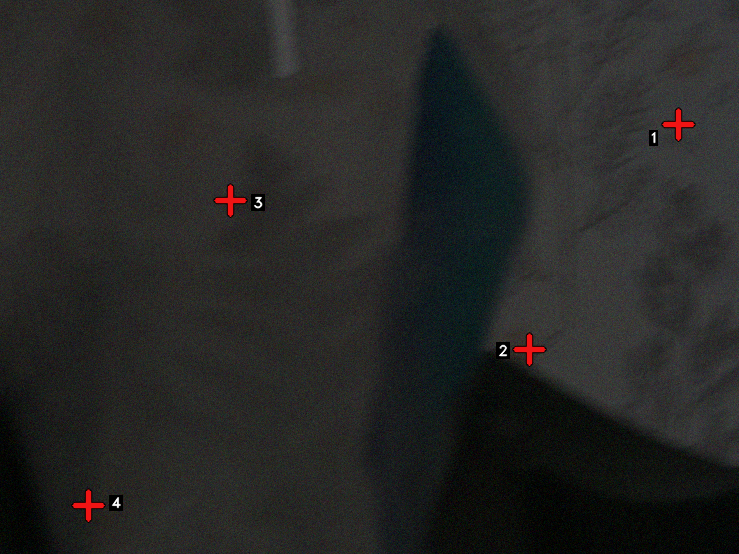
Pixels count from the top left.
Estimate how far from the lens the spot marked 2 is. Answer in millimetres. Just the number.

326

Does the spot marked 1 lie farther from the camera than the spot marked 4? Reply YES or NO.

YES

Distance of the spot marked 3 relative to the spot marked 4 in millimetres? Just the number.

38

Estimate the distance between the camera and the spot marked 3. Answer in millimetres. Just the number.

74

